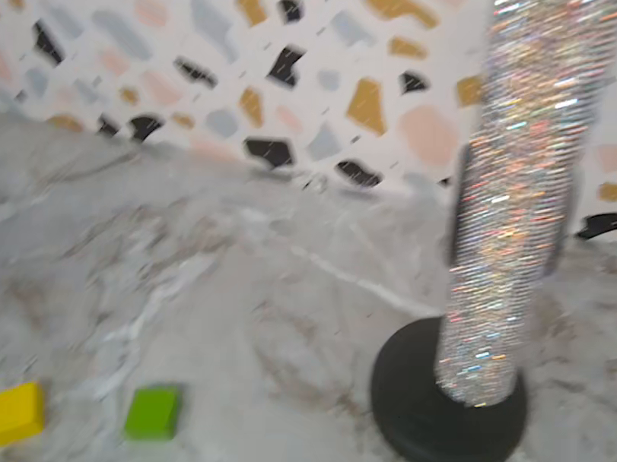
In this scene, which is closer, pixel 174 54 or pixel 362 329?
pixel 362 329

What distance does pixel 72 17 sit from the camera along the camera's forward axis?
1.818 feet

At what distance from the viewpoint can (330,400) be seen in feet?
1.197

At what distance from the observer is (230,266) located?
0.460 meters

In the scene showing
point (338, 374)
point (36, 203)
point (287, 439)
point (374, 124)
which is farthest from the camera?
point (36, 203)

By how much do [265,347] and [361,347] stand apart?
74 mm

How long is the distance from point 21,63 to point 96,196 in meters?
0.193

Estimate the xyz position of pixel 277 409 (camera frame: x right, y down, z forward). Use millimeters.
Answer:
(-20, 120, 364)

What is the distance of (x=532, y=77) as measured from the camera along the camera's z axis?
0.496ft

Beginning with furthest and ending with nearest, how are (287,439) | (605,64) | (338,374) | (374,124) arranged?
(374,124), (338,374), (287,439), (605,64)

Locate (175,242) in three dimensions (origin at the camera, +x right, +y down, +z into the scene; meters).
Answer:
(-0.117, 0.011, 0.486)

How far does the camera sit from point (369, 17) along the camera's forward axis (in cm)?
43.3

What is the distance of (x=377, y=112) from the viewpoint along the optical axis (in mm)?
486

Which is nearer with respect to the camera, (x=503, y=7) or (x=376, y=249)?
(x=503, y=7)

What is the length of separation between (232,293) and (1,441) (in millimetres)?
179

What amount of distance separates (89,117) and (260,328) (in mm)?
362

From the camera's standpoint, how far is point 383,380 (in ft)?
1.165

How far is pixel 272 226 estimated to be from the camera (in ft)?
1.616

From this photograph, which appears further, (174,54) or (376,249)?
(174,54)

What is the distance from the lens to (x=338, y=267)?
1.480 ft

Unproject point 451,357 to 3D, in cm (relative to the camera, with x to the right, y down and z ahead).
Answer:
(6.8, 5.6, 23.1)

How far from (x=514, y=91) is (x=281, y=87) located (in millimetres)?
378

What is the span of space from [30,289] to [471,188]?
40.1 centimetres
